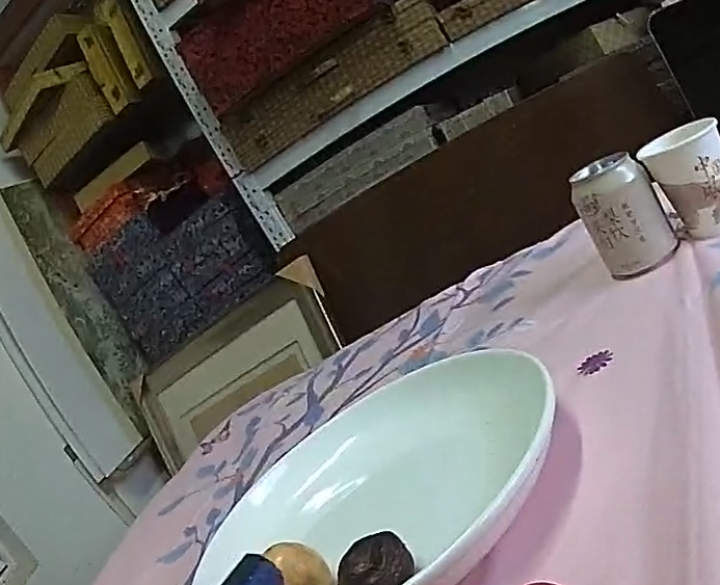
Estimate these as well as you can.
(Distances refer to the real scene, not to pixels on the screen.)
Q1. Between point [156, 90] and point [682, 428], how far is it?
A1. 1.62 meters

Q2. How far away from the viewer does point [131, 517] sit?
A2. 1.55 meters

Q3. Please report the distance between the lens and point [156, 90].
A3. 1.59 meters

Q4. please estimate depth for point [682, 428]
A4. 0.27 meters

Q5. Determine the additional camera distance of point [104, 439] over point [73, 575].
A5. 0.27 meters

